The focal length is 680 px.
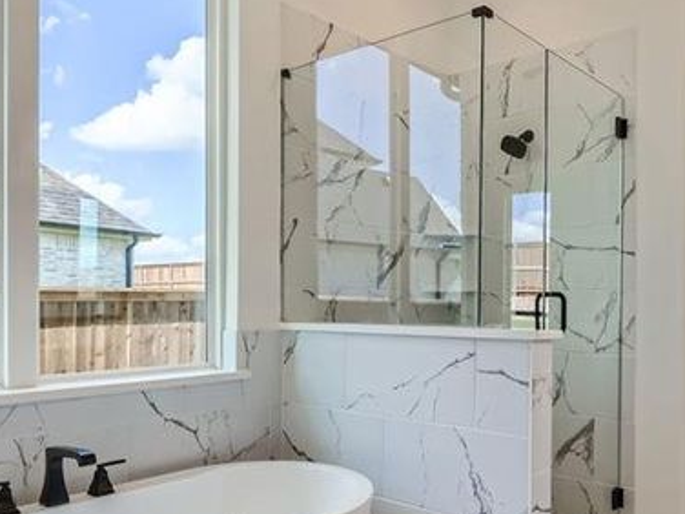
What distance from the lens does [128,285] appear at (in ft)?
8.36

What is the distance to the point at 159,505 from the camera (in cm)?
220

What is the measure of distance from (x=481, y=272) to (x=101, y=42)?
1.70 metres

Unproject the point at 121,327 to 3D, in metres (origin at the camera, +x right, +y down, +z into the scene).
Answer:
(-0.76, 0.26, 2.51)

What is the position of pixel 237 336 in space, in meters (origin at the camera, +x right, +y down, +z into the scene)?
(-0.38, 0.31, 2.65)

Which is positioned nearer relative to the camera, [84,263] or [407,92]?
[84,263]

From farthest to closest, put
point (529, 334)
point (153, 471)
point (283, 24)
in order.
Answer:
point (283, 24) > point (153, 471) > point (529, 334)

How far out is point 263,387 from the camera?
2710 mm

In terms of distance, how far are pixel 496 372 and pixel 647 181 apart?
1.32 metres

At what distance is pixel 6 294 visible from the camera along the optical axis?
2231 millimetres

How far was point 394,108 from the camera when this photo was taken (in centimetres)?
315

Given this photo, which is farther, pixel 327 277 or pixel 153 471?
pixel 327 277

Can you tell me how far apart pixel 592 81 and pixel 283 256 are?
1585 millimetres

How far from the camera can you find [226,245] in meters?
2.72

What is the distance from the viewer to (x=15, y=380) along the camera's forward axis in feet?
7.24

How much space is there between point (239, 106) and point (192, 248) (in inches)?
22.5

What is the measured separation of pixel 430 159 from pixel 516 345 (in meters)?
1.32

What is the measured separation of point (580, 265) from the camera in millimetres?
2999

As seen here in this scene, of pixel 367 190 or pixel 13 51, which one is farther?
pixel 367 190

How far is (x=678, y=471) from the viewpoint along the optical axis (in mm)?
2629

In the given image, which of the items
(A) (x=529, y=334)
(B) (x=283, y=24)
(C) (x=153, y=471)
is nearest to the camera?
(A) (x=529, y=334)

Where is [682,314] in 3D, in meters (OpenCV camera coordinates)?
(1.41, 0.24, 2.66)

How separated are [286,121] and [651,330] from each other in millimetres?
1753
